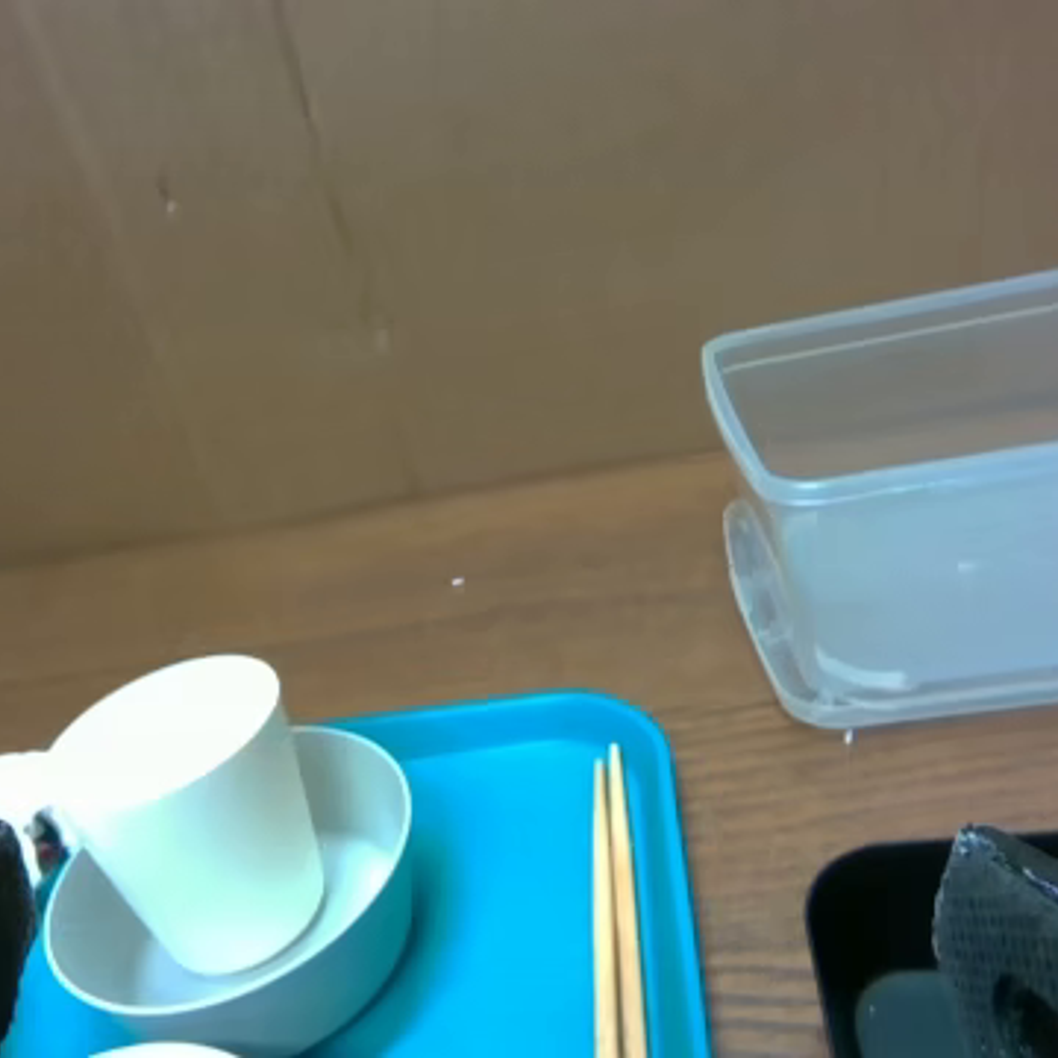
Input: The small white bowl seen at (263, 1012) should sit in the middle of the final image. Trimming is not allowed, only adding canvas: which side, right or left?
Output: left
Input: Measured horizontally, which side edge of the photo is a shorter distance from the round white cup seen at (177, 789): right or left?
Output: left
Input: Is the round white cup lost if only the left half of the frame is kept?
Output: no
